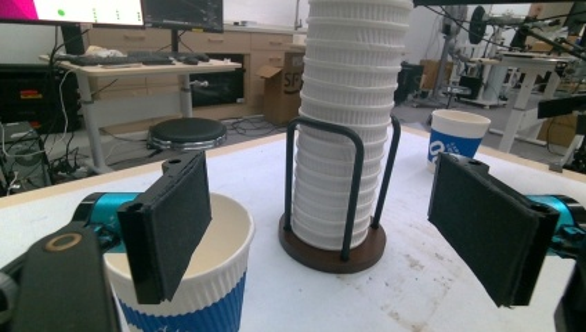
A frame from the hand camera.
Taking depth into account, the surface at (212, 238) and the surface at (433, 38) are 187.1 inches apart.
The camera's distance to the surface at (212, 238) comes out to 7.5 inches.
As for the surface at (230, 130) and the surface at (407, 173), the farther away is the surface at (230, 130).
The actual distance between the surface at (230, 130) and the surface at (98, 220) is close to 101.8 inches.
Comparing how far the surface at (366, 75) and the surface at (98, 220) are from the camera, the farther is the surface at (366, 75).
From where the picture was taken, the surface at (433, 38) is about 161.9 inches away.
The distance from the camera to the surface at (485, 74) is 156.4 inches.
